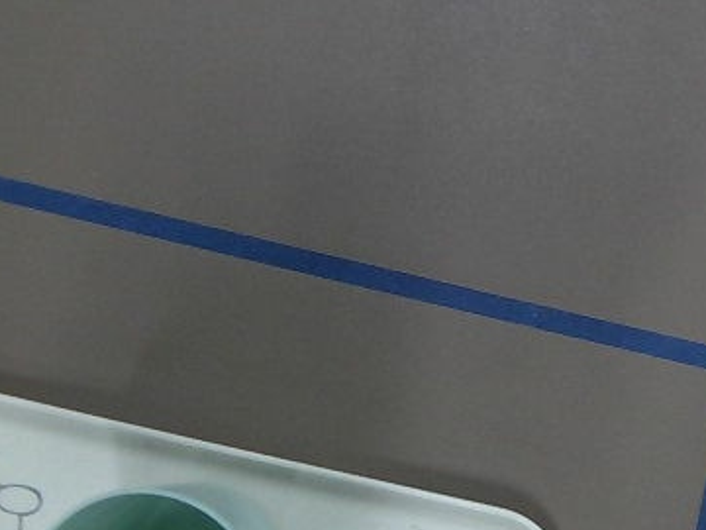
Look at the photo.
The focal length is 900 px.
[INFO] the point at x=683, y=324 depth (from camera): 370 mm.
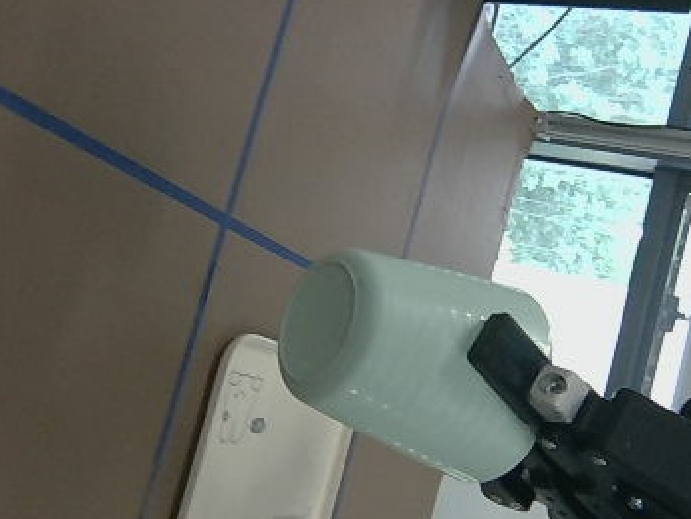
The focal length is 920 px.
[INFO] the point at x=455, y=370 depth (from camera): 324 mm.
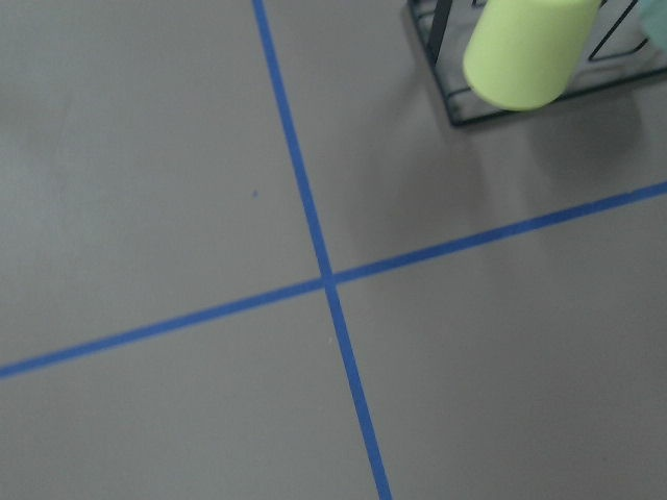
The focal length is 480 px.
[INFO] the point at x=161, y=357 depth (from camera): 416 mm.
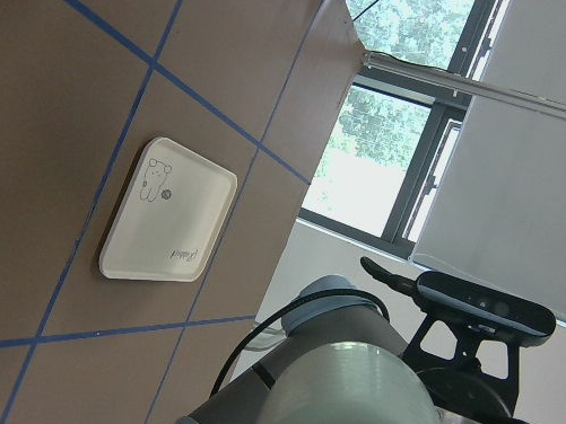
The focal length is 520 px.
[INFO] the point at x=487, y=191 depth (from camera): 2421 mm.
